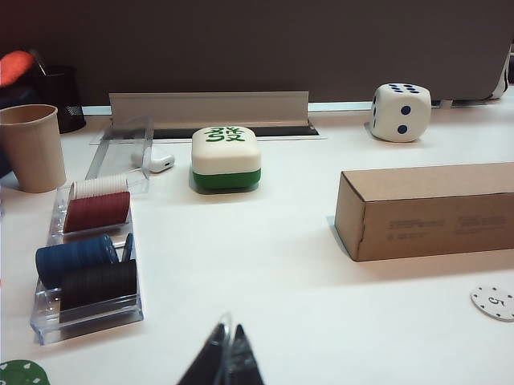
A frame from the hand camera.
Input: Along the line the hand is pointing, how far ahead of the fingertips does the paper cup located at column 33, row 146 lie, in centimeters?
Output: Around 33.3cm to go.
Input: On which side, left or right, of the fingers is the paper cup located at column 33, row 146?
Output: The answer is left.
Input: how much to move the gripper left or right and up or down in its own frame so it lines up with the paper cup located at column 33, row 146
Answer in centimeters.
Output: It's 26.3cm to the left and 8.0cm down in the gripper's frame.
